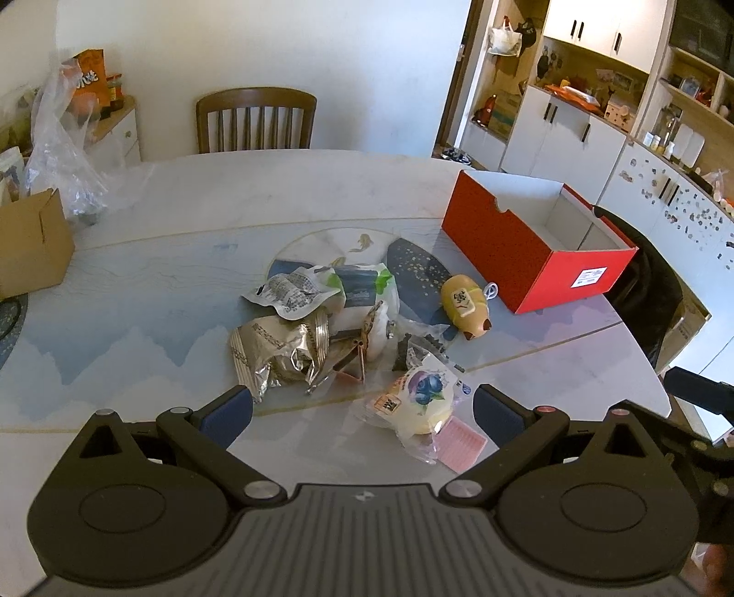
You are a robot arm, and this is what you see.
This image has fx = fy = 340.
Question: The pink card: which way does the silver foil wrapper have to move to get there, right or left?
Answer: right

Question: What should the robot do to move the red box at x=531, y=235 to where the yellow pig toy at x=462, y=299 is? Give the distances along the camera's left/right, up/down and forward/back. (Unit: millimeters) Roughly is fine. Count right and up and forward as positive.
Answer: -97, -80, -12

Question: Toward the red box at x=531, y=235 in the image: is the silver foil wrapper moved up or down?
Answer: up

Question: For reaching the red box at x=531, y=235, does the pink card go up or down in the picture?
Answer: up

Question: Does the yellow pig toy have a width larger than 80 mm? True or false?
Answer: false

